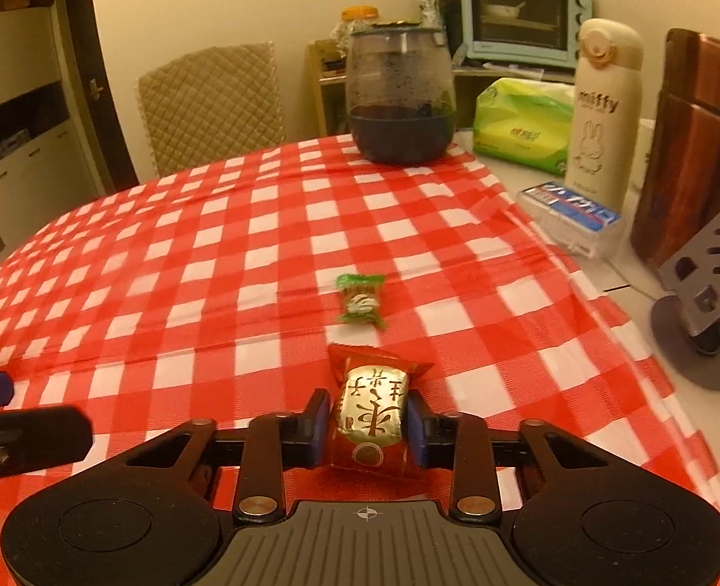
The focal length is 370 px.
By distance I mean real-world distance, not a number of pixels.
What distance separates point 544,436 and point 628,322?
17.1 cm

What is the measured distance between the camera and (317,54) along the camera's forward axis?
0.886 meters

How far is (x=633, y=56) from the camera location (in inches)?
7.93

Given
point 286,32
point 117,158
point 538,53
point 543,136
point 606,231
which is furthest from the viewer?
point 117,158

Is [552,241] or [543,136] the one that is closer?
[552,241]

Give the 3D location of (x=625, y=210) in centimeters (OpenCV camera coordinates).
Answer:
(27.5, -8.9, 30.7)

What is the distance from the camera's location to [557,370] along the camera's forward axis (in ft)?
0.584

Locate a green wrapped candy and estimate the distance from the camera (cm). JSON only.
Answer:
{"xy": [361, 299], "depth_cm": 22.4}

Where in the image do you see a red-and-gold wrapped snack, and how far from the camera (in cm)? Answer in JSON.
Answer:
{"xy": [371, 415], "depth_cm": 12.4}

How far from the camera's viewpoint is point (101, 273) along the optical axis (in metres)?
0.314

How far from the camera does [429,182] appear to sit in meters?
0.360

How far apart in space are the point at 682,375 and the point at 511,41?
1080mm

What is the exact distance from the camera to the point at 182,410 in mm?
184

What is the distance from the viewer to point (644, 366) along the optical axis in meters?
0.165

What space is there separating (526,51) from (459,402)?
1.132m

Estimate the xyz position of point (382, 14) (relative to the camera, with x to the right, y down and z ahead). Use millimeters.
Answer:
(70, -947, 1001)

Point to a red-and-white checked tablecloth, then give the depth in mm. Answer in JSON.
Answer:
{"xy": [218, 243], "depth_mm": 318}

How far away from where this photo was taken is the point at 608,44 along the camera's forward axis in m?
0.203

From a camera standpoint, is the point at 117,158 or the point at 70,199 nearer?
the point at 70,199

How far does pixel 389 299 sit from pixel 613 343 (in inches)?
5.62

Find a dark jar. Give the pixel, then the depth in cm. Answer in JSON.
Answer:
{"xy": [401, 96], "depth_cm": 35.6}
